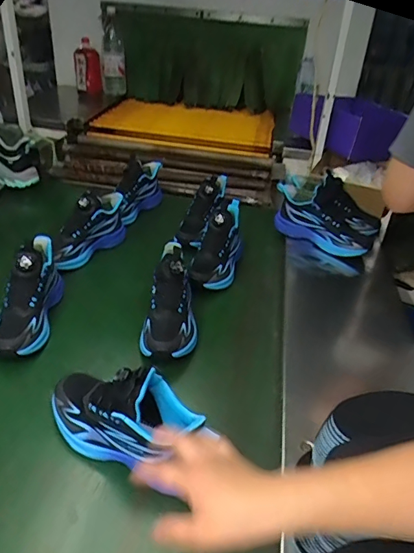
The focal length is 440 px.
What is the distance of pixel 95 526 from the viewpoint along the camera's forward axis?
0.519m

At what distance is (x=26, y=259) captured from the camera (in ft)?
2.397

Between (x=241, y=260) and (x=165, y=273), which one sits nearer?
(x=165, y=273)

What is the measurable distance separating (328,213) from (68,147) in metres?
0.884

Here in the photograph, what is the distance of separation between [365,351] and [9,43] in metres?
1.339

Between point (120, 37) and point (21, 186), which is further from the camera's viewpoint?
point (120, 37)

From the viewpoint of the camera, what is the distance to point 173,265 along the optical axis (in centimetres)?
75.2

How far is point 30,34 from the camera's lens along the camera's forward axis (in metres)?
1.866

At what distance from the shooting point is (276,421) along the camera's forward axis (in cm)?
68.7

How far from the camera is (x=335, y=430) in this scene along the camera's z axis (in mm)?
472

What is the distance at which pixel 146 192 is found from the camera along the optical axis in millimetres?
1179

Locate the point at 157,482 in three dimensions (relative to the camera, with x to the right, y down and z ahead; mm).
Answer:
(-43, 177, 385)

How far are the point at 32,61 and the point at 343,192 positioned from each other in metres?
1.578

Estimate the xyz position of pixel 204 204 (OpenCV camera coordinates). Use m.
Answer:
(-0.006, -0.168, 1.040)

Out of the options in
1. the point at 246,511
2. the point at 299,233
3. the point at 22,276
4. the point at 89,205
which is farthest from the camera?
the point at 299,233

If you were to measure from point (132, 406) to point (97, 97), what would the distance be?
1.375 meters

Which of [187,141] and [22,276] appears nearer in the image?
[22,276]

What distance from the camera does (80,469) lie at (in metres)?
0.578

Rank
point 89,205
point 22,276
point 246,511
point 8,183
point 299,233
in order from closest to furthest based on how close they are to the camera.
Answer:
point 246,511 → point 22,276 → point 89,205 → point 299,233 → point 8,183

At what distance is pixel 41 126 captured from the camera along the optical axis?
1394mm

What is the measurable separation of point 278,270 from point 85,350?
1.390 ft

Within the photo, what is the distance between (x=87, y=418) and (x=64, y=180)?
959 mm

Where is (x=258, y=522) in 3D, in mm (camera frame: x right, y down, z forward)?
(40, 189, 345)
